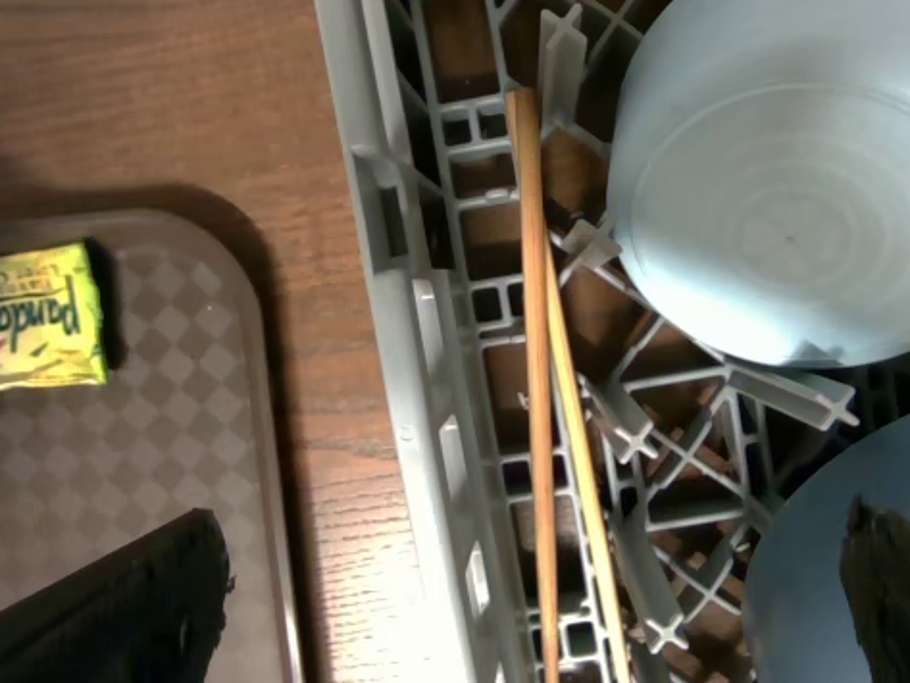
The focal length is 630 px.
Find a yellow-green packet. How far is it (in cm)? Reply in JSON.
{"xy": [12, 337], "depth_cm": 24.6}
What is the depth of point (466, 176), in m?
0.241
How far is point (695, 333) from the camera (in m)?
0.184
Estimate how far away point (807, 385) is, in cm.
17.3
